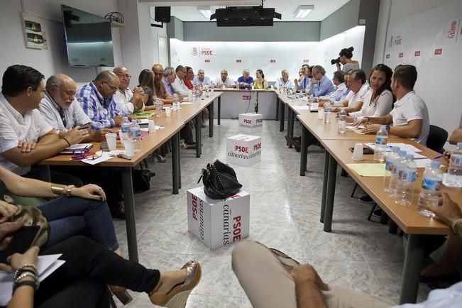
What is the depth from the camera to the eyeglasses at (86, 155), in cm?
197.1
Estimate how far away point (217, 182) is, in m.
2.182
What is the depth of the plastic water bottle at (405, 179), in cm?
138.1
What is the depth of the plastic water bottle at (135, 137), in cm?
234.2
